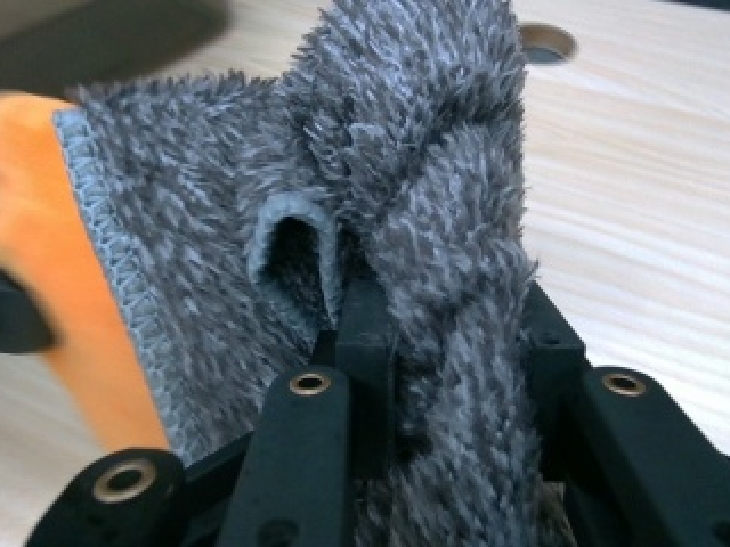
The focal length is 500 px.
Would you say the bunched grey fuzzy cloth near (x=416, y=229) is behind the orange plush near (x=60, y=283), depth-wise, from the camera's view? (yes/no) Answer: No
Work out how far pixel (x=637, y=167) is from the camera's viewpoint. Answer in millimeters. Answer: 253 millimeters
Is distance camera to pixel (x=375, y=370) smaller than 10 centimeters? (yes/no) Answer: Yes
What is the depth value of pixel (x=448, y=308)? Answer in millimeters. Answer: 76 millimeters
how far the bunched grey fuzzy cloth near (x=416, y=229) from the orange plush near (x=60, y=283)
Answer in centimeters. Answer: 8.2 centimeters
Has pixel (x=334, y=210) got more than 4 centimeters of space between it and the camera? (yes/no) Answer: Yes
